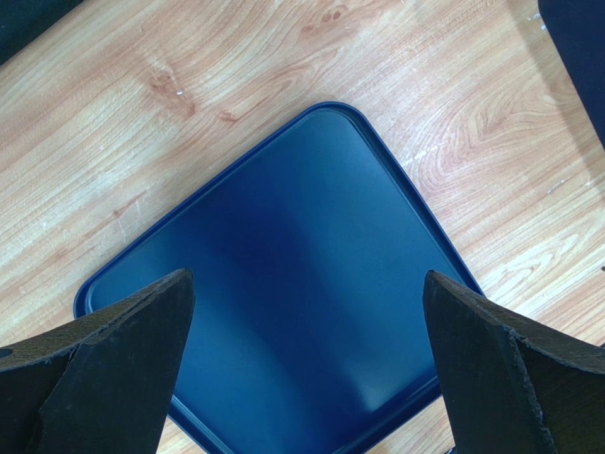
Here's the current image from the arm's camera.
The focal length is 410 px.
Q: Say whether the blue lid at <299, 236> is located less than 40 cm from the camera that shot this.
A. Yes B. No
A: A
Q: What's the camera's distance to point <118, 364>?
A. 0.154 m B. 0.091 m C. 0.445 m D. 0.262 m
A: B
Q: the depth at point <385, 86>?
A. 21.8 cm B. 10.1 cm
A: A
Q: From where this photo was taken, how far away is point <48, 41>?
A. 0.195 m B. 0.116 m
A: A
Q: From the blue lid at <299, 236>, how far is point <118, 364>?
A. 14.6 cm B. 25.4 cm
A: A
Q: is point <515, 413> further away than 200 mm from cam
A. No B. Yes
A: A
